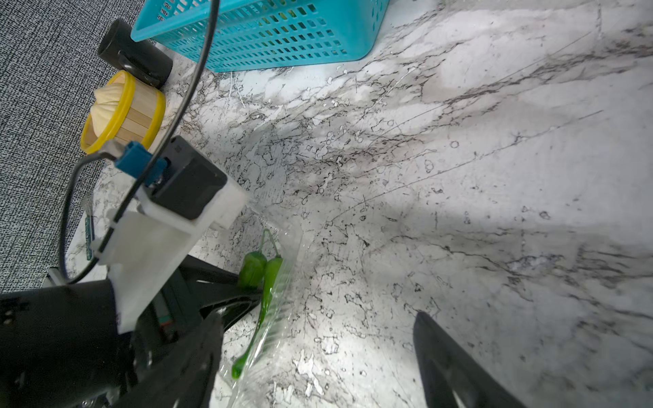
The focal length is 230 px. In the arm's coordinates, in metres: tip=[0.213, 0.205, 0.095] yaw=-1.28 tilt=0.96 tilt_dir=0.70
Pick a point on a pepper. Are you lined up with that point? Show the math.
Pepper: pixel (270, 275)
Spot straight below the gripper: (376, 315)
Gap right in the picture ~ -0.080 m
Gap up in the picture ~ 0.026 m
Picture right, in the arm's axes = (cos(yaw), sin(yaw)) = (cos(-1.28), sin(-1.28)) = (0.287, -0.958)
Picture up, in the arm's axes = (-sin(yaw), cos(yaw)) = (0.958, 0.287)
Move = gap right * picture right + gap up * picture up = -0.080 * (0.287, -0.958) + 0.026 * (0.958, 0.287) = (0.002, 0.084) m
Target = tip + move = (0.213, 0.205) + (0.002, 0.084) = (0.215, 0.289) m
Distance to move = sqrt(0.002**2 + 0.084**2) = 0.084 m
Lined up (within 0.02 m)? 0.084 >= 0.02, so no
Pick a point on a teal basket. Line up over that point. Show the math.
Teal basket: pixel (268, 33)
Spot straight below the gripper: (376, 315)
Gap right in the picture ~ -0.069 m
Gap up in the picture ~ 0.241 m
Picture right, in the arm's axes = (cos(yaw), sin(yaw)) = (cos(-1.28), sin(-1.28)) = (0.287, -0.958)
Picture up, in the arm's axes = (-sin(yaw), cos(yaw)) = (0.958, 0.287)
Move = gap right * picture right + gap up * picture up = -0.069 * (0.287, -0.958) + 0.241 * (0.958, 0.287) = (0.211, 0.135) m
Target = tip + move = (0.213, 0.205) + (0.211, 0.135) = (0.424, 0.340) m
Distance to move = sqrt(0.211**2 + 0.135**2) = 0.250 m
Lined up already (within 0.02 m)? 0.250 >= 0.02, so no
